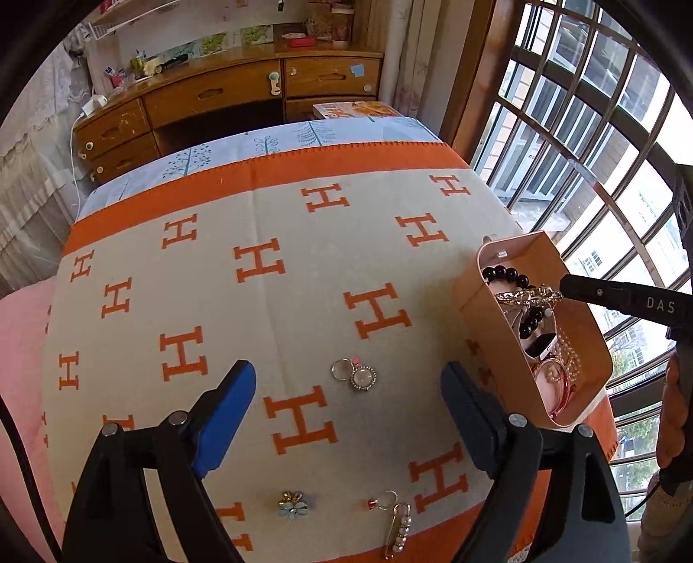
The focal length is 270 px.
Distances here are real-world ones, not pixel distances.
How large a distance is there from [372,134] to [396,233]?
23.1cm

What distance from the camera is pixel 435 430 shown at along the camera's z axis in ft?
0.584

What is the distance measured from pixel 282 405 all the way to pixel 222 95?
3.097 feet

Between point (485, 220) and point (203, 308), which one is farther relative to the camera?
point (485, 220)

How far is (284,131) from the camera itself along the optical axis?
0.376 m

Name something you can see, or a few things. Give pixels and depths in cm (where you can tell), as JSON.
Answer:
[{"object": "orange-and-cream H-patterned blanket", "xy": [277, 303], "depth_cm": 22.2}, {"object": "flower brooch", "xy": [292, 504], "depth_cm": 14.2}, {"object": "wooden desk", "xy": [243, 90], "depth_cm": 64.5}, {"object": "pearl safety pin", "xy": [399, 528]}]

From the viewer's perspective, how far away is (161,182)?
1.002 feet

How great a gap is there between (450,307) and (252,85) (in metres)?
0.903

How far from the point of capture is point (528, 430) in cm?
6.0

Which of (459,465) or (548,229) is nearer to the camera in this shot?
(459,465)

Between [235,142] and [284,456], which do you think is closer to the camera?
[284,456]

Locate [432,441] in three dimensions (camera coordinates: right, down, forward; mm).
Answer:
(67, 112, 174)

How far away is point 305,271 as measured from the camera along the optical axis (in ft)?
0.787

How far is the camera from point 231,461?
0.156 m

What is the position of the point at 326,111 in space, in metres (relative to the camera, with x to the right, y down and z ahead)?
(-0.051, -0.515, 0.627)

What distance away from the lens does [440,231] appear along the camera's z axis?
0.277 m

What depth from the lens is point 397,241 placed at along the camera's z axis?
265mm

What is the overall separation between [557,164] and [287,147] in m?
1.495
